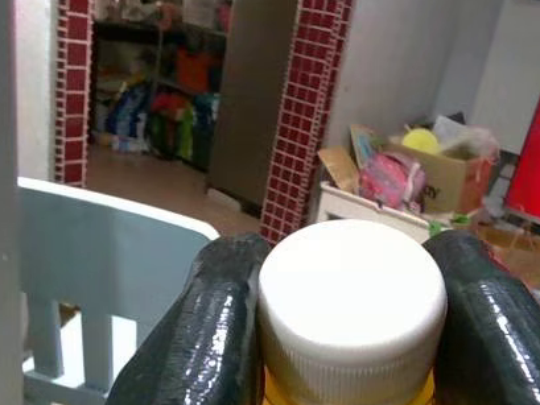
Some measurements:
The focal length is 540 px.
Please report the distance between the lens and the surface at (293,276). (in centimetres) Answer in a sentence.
The z-distance from the camera to the surface at (293,276) is 7.8 centimetres.

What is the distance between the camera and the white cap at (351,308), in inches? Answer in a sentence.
From where the picture was taken, the white cap at (351,308) is about 2.8 inches away.

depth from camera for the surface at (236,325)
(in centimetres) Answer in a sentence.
In camera coordinates, the surface at (236,325) has a depth of 6.8 centimetres.

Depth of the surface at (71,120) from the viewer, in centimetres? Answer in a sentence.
From where the picture was taken, the surface at (71,120) is about 119.2 centimetres away.

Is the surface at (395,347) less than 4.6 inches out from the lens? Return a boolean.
True

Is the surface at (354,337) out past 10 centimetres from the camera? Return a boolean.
False

